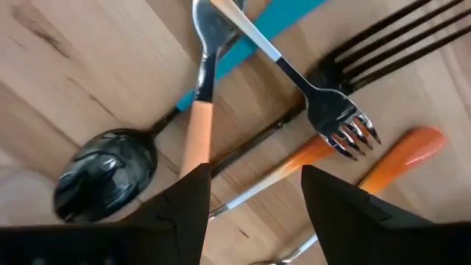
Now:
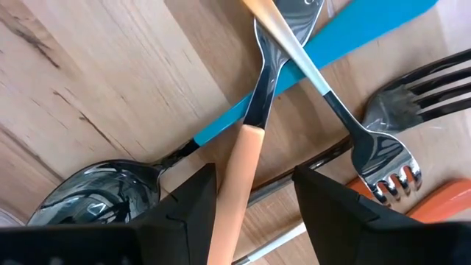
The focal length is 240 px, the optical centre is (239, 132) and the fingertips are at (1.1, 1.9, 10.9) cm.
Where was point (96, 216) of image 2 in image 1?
[107, 171]
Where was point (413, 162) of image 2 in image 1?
[363, 116]
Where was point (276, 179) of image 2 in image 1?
[253, 139]
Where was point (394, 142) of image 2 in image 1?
[342, 98]
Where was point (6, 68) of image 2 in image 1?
[31, 61]
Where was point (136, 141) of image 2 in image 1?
[132, 113]
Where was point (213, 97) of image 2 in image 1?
[189, 69]
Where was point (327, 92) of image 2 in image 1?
[278, 59]
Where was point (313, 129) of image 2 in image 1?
[277, 91]
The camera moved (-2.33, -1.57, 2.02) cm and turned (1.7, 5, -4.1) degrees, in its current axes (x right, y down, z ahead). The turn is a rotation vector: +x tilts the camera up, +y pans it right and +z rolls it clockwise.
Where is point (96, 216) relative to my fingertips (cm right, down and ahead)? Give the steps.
Same point in image 1: (107, 171)
Lens distortion: small
Without the rotation = (107, 171) rotated by (-1.7, -5, 4.1) degrees = (75, 170)
Shift in y = 170 − 216 = -46 px
Pixels from centre = 170 − 132 = 38 px
Depth = (focal length × move down − pixels from centre × move ahead) / shift = (240 × (-1.57) − 38 × 2.02) / (-46) = (-376.8 − 76.76) / (-46) = -453.56 / (-46) = 9.9 cm
Right of the camera = (x − centre x) × depth / focal length = (96 − 239) × 9.9 / 240 = -5.9 cm
Down from the camera = (y − centre y) × depth / focal length = (216 − 132) × 9.9 / 240 = 3.5 cm
From the fingertips = (right, down, depth) − fingertips = (-5.9, 3.5, 9.9) − (1.1, 1.9, 10.9) = (-7.0, 1.6, -1.0) cm
Between the fingers? no
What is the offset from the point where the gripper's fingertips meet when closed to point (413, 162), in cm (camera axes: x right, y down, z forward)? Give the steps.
Same point in image 1: (363, 116)
Lens distortion: small
Without the rotation = (363, 116) rotated by (-1.7, -5, 4.1) degrees = (338, 131)
Shift in x = 338 − 413 = -75 px
Pixels from centre = 338 − 239 = 99 px
Depth = (focal length × move right − pixels from centre × move ahead) / shift = (240 × (-2.33) − 99 × 2.02) / (-75) = (-559.2 − 199.98) / (-75) = -759.18 / (-75) = 10.1 cm
Right of the camera = (x − centre x) × depth / focal length = (413 − 239) × 10.1 / 240 = 7.3 cm
Down from the camera = (y − centre y) × depth / focal length = (162 − 132) × 10.1 / 240 = 1.3 cm
From the fingertips = (right, down, depth) − fingertips = (7.3, 1.3, 10.1) − (1.1, 1.9, 10.9) = (6.2, -0.6, -0.8) cm
Between the fingers? no
